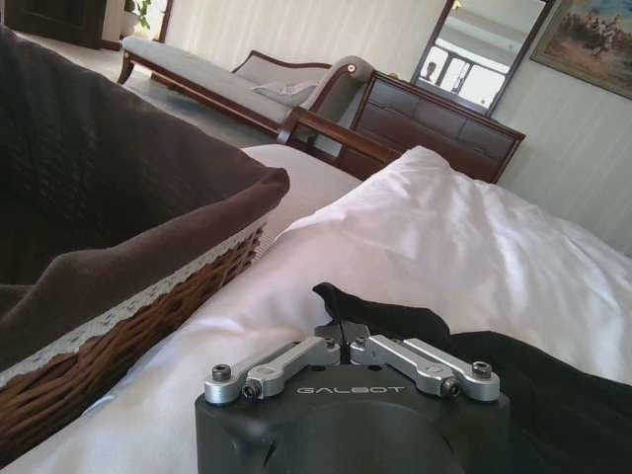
Between the point at (414,87) and the point at (582,421), the one that lies farther from the camera is the point at (414,87).
Measured from the camera, the point at (385,51) is 305.5 cm away.
The direct distance between the point at (572,400) and the point at (84,389) works out to 32.6 cm.
The real-world distance between the point at (582,421) and the point at (414,87) is approximately 272.4 cm.
The scene depth at the point at (171,329) is 27.8 cm.
